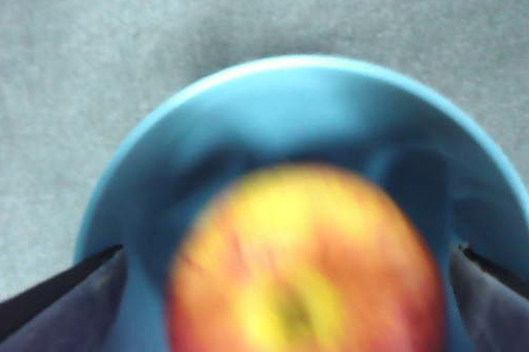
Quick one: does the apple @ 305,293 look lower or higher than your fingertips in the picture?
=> The apple @ 305,293 is lower in the picture.
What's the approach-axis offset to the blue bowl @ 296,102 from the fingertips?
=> Around 0.8 in forward.
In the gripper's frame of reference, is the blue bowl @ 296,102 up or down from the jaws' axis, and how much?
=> Shift 1.6 in up.
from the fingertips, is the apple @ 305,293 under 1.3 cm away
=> no
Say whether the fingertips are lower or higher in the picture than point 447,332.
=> In the picture, the fingertips appear higher than point 447,332.
